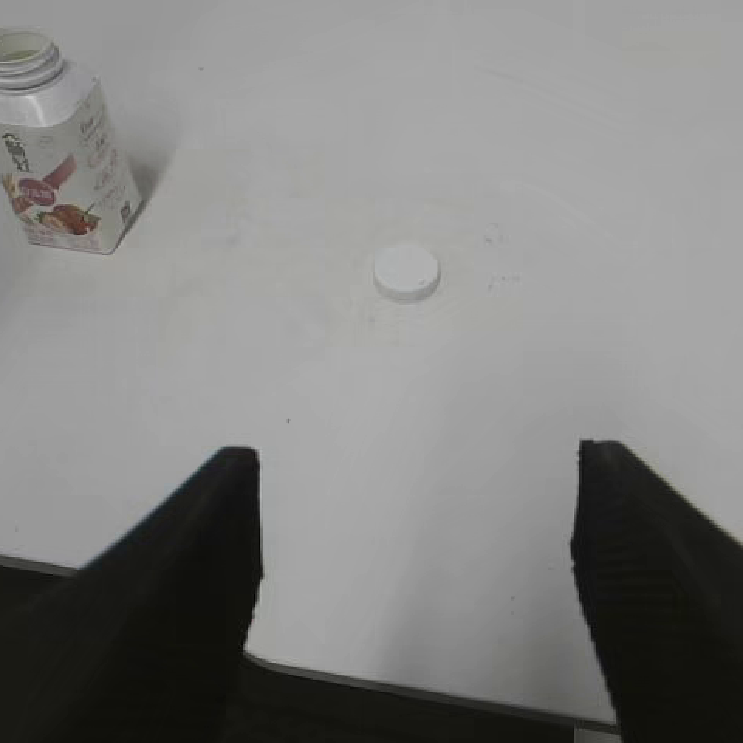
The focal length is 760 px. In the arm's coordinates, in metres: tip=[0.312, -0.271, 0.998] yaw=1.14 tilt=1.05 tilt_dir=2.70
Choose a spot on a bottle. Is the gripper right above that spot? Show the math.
Bottle: pixel (44, 124)
Spot straight below the gripper: (399, 730)
Gap right in the picture: about -0.162 m
Gap up in the picture: about 0.236 m
Picture right, in the arm's axes = (cos(yaw), sin(yaw)) = (cos(1.14), sin(1.14)) = (0.418, 0.909)
Picture up, in the arm's axes = (-sin(yaw), cos(yaw)) = (-0.909, 0.418)
Move = gap right * picture right + gap up * picture up = -0.162 * (0.418, 0.909) + 0.236 * (-0.909, 0.418) = (-0.282, -0.049) m
Goal = tip + move = (0.312, -0.271) + (-0.282, -0.049) = (0.030, -0.320) m
Length of the move = sqrt((-0.282)^2 + (-0.049)^2) = 0.286 m
Lined up (within 0.02 m)? 0.286 >= 0.02, so no
